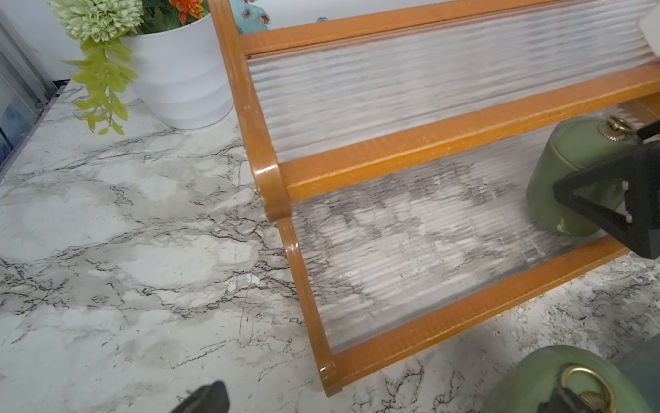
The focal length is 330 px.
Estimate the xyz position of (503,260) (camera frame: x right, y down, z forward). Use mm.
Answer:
(159, 46, 282)

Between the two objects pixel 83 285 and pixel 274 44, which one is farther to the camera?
pixel 83 285

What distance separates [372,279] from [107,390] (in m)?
0.203

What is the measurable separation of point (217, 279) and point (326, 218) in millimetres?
108

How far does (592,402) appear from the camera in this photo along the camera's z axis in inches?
5.60

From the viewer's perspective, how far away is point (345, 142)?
172 millimetres

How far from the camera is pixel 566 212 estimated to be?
9.95 inches

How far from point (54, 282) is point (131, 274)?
0.062 meters

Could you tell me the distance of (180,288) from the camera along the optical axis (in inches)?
11.95

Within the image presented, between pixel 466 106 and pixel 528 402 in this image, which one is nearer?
pixel 528 402

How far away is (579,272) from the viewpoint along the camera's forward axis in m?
0.248

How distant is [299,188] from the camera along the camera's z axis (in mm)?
145

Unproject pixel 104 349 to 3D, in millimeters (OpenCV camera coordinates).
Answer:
(-166, 101, 279)

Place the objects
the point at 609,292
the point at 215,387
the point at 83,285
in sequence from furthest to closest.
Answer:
the point at 83,285, the point at 609,292, the point at 215,387

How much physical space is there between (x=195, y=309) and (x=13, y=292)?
0.154 metres

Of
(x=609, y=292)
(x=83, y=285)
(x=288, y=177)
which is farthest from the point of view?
(x=83, y=285)

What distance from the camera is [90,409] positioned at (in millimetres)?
253

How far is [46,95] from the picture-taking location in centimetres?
53.6

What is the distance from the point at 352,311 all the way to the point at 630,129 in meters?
0.255

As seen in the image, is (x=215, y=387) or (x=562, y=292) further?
(x=562, y=292)

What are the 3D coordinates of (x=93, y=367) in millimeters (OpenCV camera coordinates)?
(-169, 110, 271)

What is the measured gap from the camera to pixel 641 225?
176 mm

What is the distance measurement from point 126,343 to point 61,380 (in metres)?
0.042
